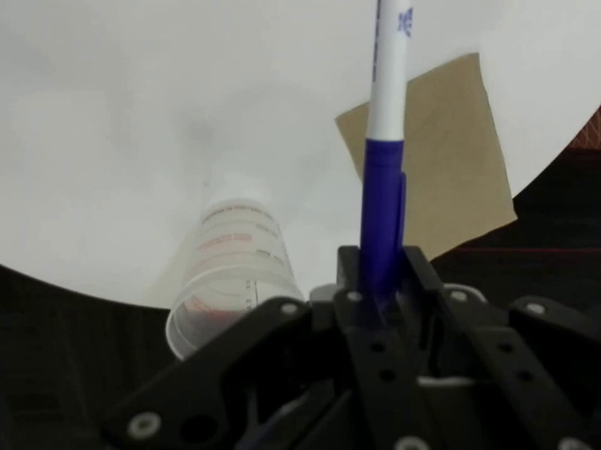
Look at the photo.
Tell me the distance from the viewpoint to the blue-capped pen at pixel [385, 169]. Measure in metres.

Roughly 0.141 metres from the viewpoint.

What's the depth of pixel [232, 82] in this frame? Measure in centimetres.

Estimated at 31.1 centimetres.

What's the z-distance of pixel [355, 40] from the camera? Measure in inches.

Around 12.1 inches.

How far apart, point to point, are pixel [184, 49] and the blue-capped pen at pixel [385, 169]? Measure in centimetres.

They're about 20.8 centimetres apart.

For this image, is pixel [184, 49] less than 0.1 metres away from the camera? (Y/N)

N

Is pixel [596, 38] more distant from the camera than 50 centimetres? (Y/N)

N

